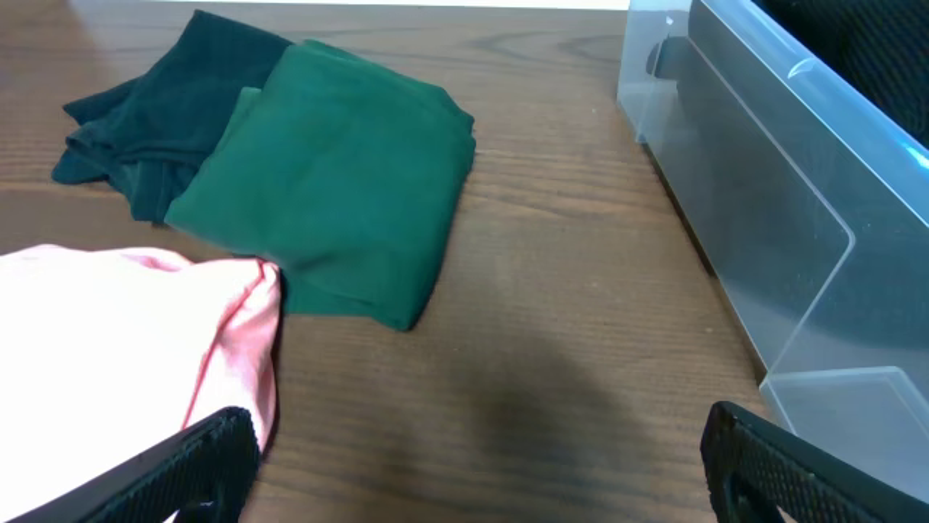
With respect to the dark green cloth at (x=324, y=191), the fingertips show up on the right side of the frame.
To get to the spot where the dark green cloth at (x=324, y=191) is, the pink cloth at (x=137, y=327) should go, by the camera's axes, 7.0 cm to the right, 6.4 cm up and 3.7 cm forward.
